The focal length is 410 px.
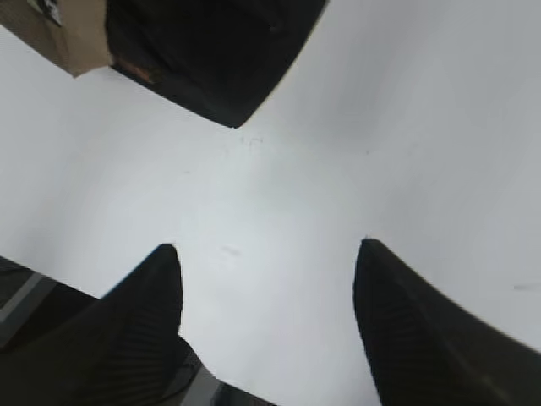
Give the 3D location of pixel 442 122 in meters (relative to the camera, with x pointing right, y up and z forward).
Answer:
(0.134, 0.052, 0.330)

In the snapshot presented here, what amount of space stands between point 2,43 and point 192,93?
0.19m

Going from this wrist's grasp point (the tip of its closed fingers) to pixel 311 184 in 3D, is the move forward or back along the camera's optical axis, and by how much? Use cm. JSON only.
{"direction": "forward", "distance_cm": 22.9}

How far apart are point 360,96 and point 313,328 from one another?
0.665 feet

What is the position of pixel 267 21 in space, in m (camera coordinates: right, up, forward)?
(-0.004, 0.126, 0.316)

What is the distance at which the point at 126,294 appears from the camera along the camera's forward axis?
0.09 m

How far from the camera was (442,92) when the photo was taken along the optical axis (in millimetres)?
327

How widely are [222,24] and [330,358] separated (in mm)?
291

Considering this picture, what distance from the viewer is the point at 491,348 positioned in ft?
0.23

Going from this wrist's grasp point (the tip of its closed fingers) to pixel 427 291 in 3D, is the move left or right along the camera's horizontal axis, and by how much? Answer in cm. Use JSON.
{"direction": "right", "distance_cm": 3.5}

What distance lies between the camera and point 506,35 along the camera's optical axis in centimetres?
31.4

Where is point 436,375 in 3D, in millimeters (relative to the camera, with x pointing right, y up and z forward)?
(28, -32, 71)

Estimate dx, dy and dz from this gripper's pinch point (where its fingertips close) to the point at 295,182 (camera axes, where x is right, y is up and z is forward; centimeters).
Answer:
(2.1, 3.0, 23.1)

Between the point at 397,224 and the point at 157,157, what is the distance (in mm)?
214

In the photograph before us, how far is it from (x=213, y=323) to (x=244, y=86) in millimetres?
211

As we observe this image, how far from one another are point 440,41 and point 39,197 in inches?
14.58

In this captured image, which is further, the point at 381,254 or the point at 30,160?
the point at 30,160

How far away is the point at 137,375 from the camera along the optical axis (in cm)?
8.4

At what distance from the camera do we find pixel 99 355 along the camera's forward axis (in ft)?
0.22

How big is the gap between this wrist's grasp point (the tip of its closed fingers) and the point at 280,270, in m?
0.25

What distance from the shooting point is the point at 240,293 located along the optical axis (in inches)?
14.57

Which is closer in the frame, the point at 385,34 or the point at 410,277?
the point at 410,277

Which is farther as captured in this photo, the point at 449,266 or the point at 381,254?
the point at 449,266

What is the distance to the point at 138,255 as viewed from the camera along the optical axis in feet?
1.24

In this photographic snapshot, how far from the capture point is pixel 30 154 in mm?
381
